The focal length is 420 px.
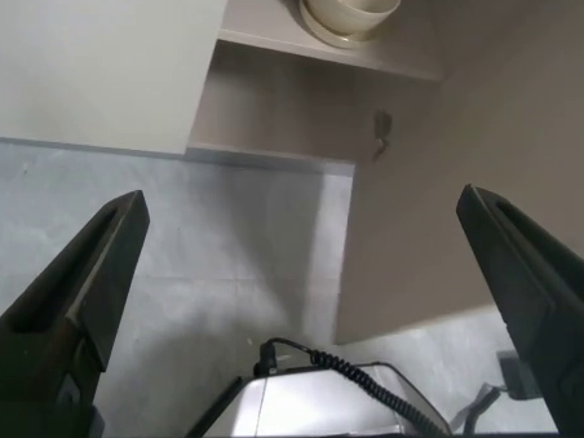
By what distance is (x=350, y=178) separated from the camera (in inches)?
41.60

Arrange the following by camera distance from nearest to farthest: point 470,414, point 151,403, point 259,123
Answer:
point 151,403 → point 259,123 → point 470,414

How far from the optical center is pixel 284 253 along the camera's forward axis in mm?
925

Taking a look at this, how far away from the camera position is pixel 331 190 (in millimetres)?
1023

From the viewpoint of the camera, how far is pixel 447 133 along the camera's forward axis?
690 millimetres

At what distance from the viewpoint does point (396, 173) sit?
2.667 feet

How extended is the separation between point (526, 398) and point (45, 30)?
1.193m

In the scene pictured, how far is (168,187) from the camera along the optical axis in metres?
0.868

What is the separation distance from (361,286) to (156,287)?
0.421 meters

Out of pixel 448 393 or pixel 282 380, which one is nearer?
pixel 282 380

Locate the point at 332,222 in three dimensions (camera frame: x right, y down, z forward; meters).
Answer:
(0.094, 0.010, 0.996)

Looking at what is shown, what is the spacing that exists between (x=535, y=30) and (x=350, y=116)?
0.432 meters

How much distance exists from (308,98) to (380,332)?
504mm

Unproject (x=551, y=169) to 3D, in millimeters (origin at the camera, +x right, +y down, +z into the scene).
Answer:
(329, -62, 546)

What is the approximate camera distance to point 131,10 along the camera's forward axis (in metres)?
0.480

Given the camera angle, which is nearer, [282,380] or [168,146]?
[282,380]

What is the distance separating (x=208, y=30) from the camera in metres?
0.524
